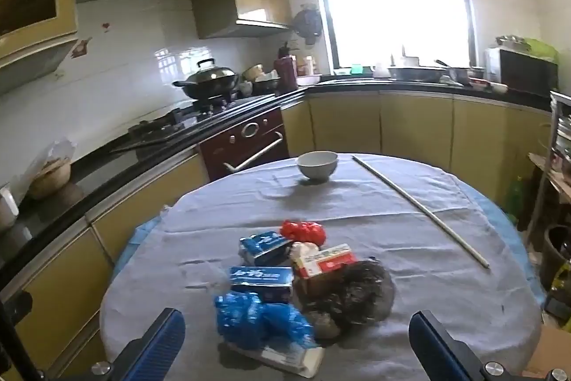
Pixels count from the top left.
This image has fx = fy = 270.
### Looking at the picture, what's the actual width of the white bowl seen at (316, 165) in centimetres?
The white bowl seen at (316, 165): about 9.9 cm.

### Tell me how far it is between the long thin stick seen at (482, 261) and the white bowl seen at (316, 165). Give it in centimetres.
It's about 44.2 cm.

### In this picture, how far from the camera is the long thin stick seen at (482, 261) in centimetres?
I'd say 36.8 cm.

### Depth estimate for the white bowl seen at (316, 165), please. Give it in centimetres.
Approximately 65.9 cm.

